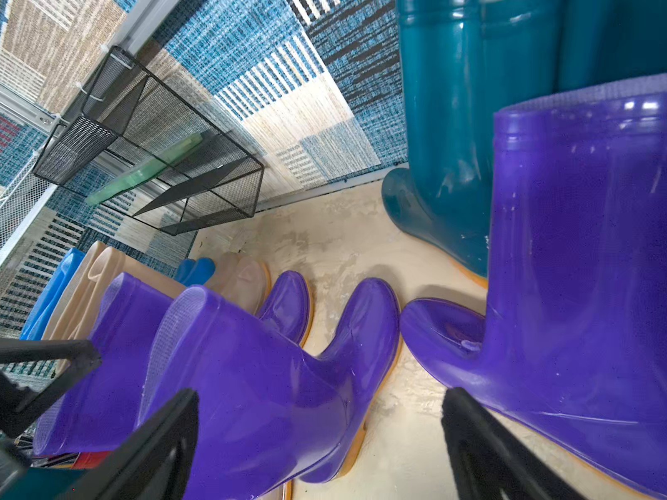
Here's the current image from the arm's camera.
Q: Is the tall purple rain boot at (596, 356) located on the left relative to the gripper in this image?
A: No
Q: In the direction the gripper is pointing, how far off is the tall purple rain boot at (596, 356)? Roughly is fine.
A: Around 0.08 meters
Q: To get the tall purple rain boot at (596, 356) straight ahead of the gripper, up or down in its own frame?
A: Down
